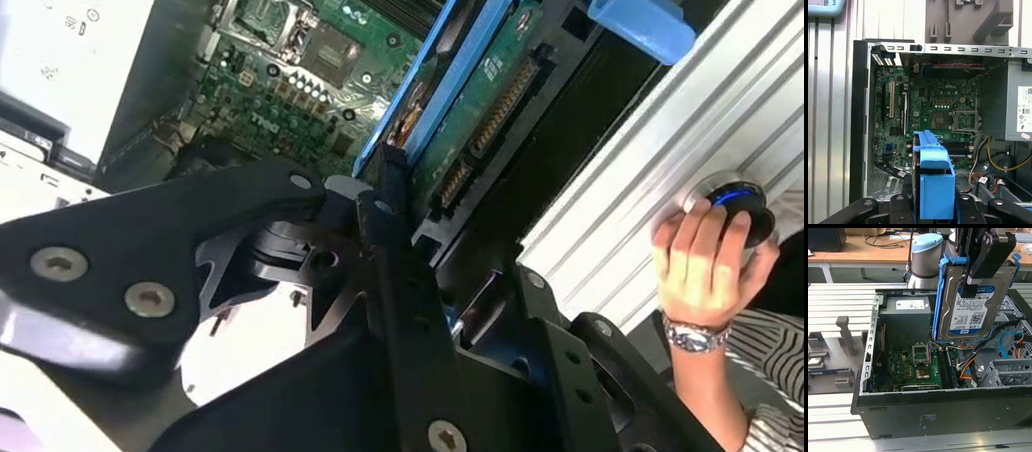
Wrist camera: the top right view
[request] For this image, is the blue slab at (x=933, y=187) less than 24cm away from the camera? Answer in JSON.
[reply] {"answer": true}
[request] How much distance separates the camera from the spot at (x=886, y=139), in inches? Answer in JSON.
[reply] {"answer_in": 17.7}
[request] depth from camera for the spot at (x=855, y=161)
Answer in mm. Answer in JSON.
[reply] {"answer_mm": 293}
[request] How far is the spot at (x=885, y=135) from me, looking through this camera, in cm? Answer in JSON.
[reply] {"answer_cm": 45.0}
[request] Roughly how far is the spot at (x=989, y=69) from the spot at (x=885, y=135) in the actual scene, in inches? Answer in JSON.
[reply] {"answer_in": 11.0}
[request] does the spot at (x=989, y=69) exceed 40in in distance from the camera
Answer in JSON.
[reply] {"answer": false}
